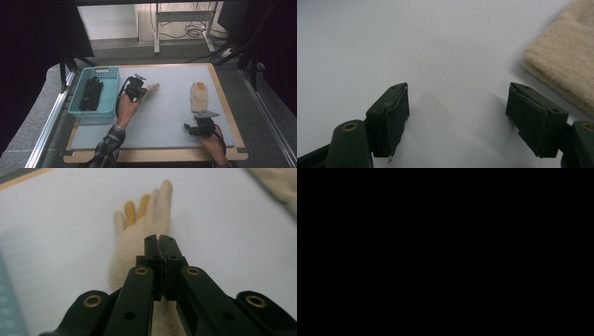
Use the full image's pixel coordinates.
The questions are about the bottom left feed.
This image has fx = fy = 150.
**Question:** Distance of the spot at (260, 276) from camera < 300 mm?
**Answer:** Yep

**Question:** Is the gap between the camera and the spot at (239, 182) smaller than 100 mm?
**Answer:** Nope

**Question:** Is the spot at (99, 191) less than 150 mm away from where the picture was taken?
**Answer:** Nope

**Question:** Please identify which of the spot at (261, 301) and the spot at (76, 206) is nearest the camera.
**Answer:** The spot at (261, 301)

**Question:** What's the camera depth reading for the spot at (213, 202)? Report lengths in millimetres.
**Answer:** 252 mm

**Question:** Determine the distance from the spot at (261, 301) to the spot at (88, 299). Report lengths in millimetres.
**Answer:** 73 mm

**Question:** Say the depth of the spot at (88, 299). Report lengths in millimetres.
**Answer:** 64 mm

